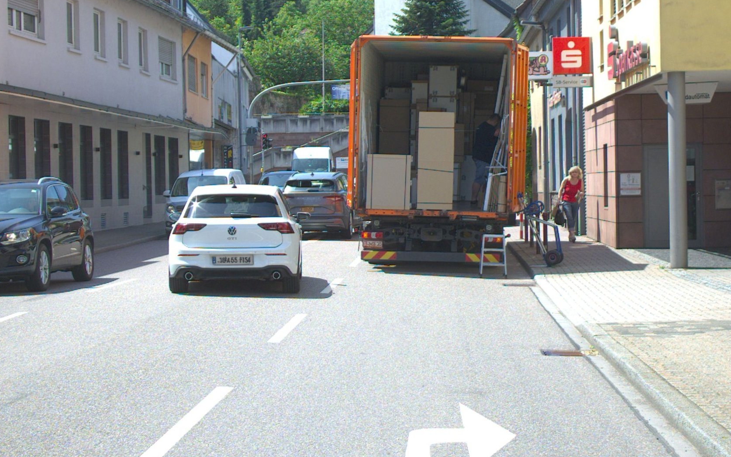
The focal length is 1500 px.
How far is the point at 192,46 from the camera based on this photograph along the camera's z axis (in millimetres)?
51414

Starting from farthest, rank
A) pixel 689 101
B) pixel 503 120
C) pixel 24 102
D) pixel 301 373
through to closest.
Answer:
pixel 24 102, pixel 503 120, pixel 689 101, pixel 301 373

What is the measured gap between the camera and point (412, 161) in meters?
24.8

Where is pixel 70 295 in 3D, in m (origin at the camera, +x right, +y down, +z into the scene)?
(-3.99, 0.90, 20.22)

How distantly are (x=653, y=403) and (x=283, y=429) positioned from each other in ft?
9.42

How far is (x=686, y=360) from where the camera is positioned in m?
12.4

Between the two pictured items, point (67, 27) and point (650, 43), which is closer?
point (650, 43)

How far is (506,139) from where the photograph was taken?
88.3 feet

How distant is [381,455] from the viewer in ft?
28.0

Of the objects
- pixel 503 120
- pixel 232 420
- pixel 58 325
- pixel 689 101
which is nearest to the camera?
pixel 232 420

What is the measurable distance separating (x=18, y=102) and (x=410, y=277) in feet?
44.9

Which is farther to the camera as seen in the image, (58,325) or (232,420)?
(58,325)

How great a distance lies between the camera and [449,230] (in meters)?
25.2

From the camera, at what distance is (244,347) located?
13810 mm

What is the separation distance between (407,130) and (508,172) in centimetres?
487

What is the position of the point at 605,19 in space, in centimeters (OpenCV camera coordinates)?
(524, -454, 3272)

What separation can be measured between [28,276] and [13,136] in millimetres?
13103

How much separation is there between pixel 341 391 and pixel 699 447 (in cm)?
305

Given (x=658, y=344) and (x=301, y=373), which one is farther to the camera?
(x=658, y=344)

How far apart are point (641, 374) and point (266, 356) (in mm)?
3308

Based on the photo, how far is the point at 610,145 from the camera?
32.4 metres

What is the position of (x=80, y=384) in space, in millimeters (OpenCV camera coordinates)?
(-2150, 1166, 11259)

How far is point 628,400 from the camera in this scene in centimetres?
1089
